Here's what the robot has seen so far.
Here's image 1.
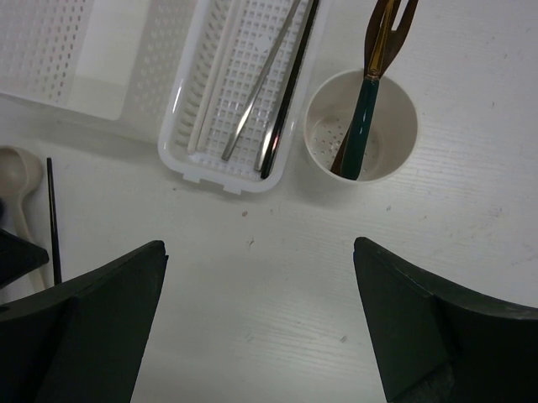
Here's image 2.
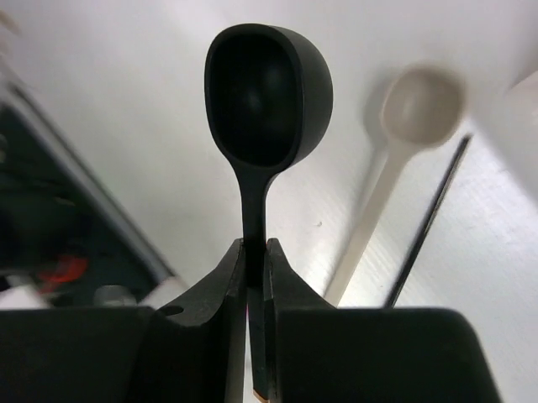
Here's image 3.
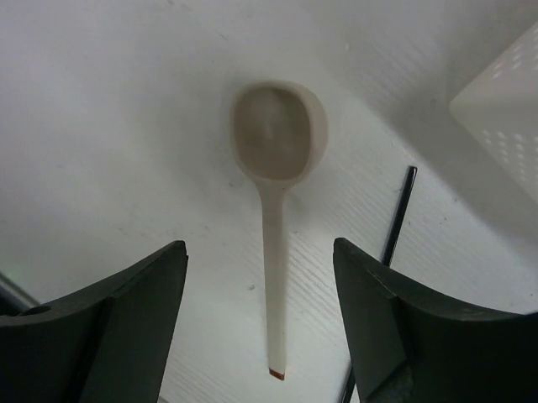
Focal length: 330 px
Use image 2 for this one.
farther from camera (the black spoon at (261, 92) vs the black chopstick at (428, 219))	the black chopstick
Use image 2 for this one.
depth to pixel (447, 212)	218 millimeters
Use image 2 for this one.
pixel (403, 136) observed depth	205 millimeters
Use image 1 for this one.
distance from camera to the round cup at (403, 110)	223 millimeters
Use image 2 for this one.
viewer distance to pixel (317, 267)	240 millimeters
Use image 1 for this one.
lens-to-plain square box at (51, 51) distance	285 millimeters
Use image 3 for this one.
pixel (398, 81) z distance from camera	158 millimeters
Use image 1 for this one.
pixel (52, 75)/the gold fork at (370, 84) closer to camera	the gold fork at (370, 84)
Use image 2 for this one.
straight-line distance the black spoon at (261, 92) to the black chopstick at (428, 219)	155 millimeters
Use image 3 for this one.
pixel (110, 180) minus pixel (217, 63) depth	26 millimeters
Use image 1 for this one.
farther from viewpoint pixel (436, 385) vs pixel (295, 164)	pixel (295, 164)
